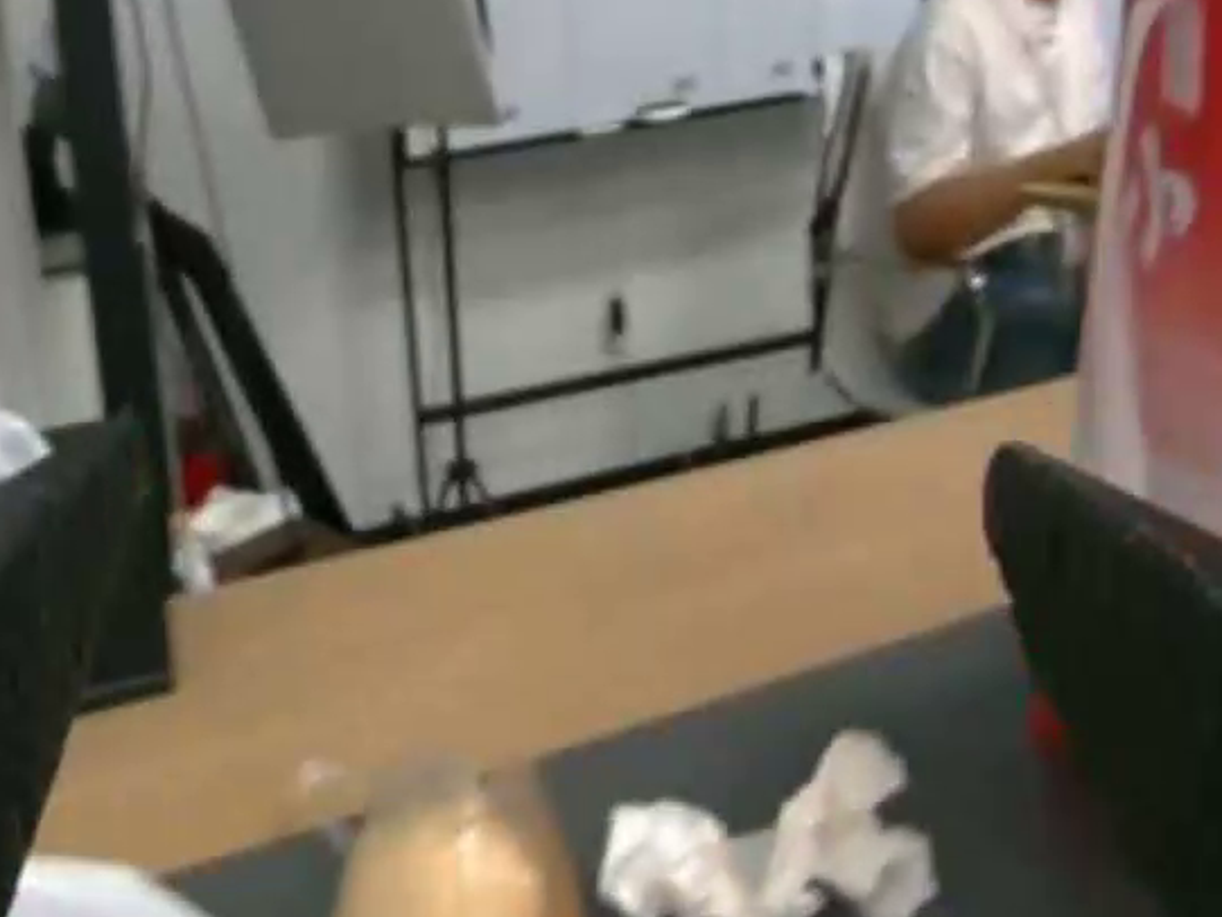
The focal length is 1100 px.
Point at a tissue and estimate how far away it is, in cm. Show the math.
Position in the image: (674, 868)
Edges: (621, 916), (891, 826)
Span in pixels = √((891 - 621)² + (916 - 826)²) = 285 px
True span ≈ 9.9 cm
Distance = focal length · true span / span in pixels = 1100 · 9.9 / 285 = 38.2 cm
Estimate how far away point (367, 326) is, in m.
3.031
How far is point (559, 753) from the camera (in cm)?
49.3
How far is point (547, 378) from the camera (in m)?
3.289
